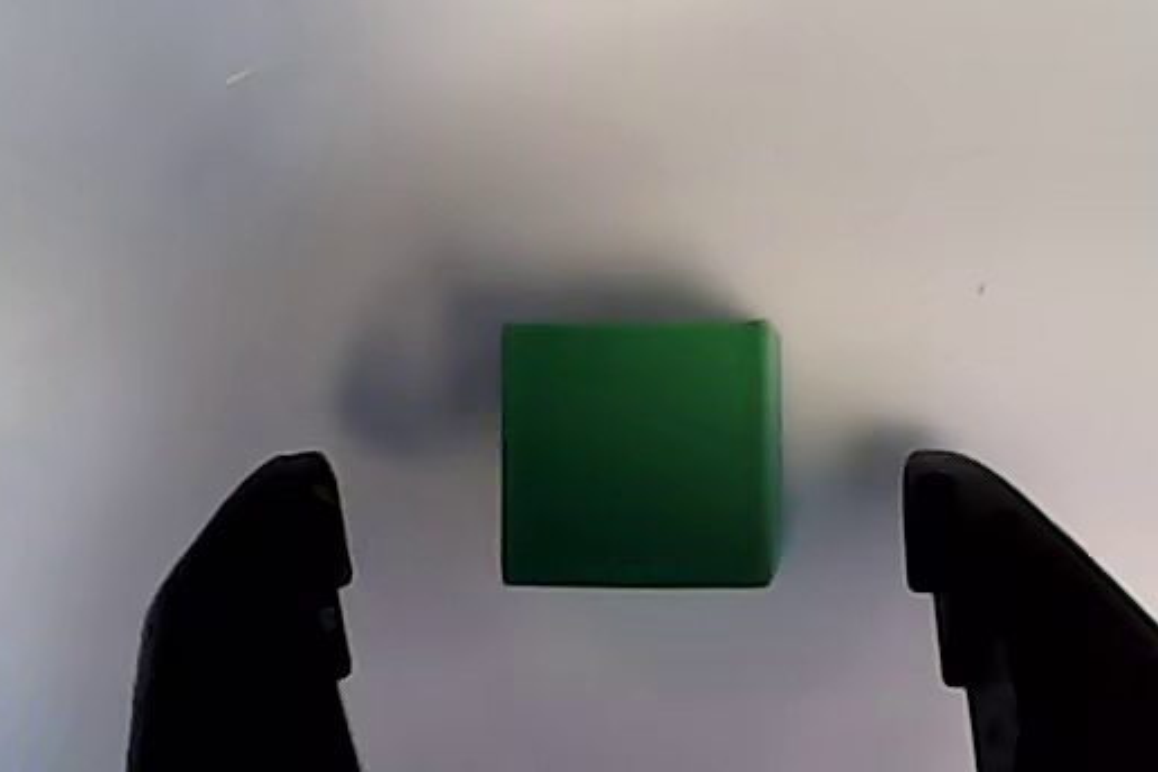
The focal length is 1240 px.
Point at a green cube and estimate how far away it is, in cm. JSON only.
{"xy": [638, 452], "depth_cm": 8.9}
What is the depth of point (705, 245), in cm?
11.1
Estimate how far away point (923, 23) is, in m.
0.113
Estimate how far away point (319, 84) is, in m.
0.114
